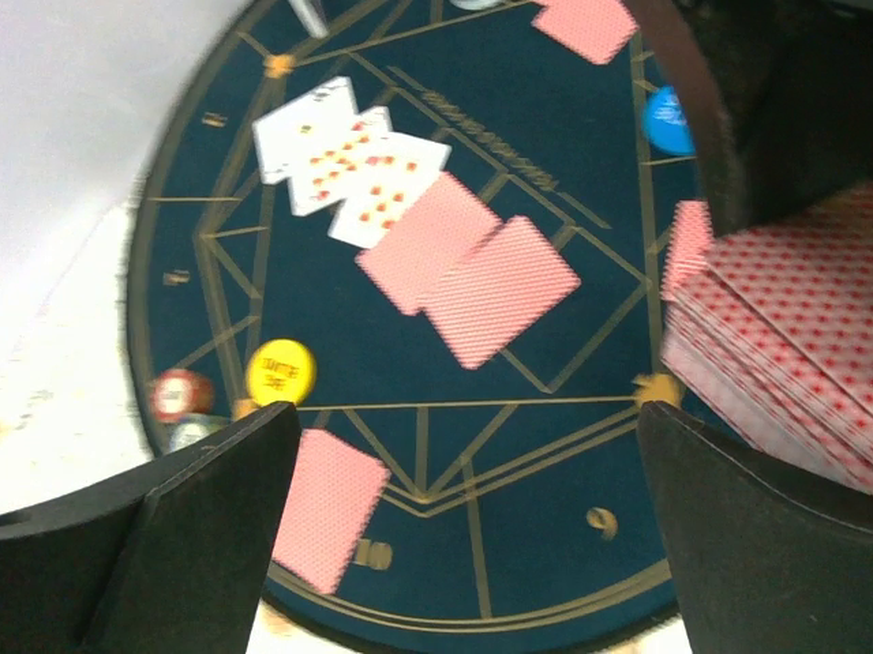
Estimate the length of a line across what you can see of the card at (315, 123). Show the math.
Real span ≈ 9.3 cm
Endpoints: (258, 156), (355, 102)
Span in pixels = √((355 - 258)² + (156 - 102)²) = 111 px
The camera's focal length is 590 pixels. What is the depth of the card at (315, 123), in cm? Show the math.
Depth = focal length · real span / span in pixels = 590 · 9.3 / 111 = 49.4 cm
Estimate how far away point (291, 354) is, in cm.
41.9
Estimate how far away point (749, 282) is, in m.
0.108
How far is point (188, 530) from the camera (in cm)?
9.1
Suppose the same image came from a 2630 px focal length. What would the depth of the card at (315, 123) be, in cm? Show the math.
Depth = focal length · real span / span in pixels = 2630 · 9.3 / 111 = 220.4 cm
